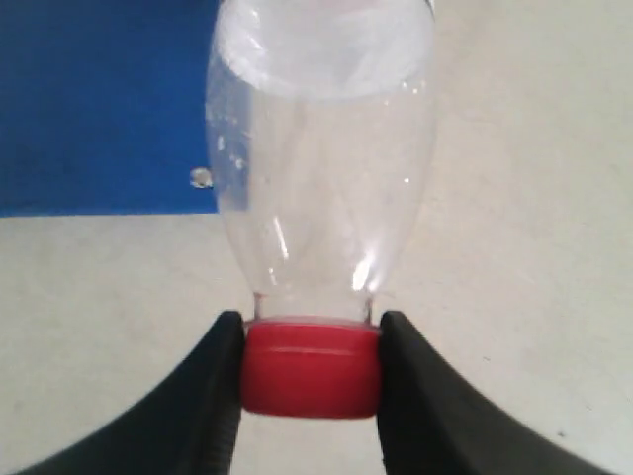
farther item, the point at column 79, row 373 vs the point at column 515, row 252: the point at column 515, row 252
distance from camera to the point at column 127, row 38: 18.5 centimeters
distance from camera to the blue binder at column 98, row 109: 18.2 centimeters
which nearer the point at column 537, row 118 or the point at column 152, row 58: the point at column 152, row 58
